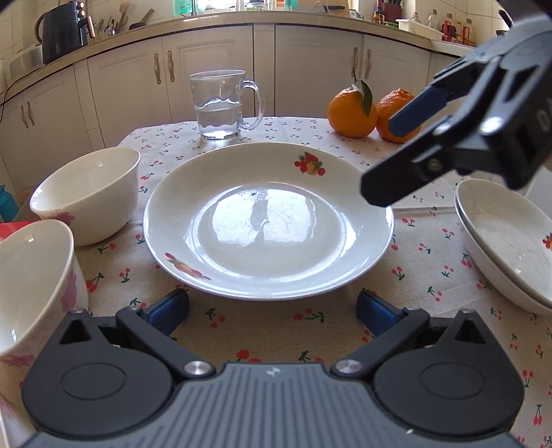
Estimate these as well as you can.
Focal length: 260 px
Estimate the distance between the camera and point (x=81, y=222). Give it in centimeters. Leave out the unit.
15.0
How far away does the cherry-print tablecloth at (x=311, y=317) sit from the point where this was shot in centimeters? Leave out the unit.
14.4
Is point (x=200, y=240) less than 30 cm from the camera?
Yes
Let me know the depth of point (x=114, y=265). Give it in centimeters. Leave out the unit.
16.8
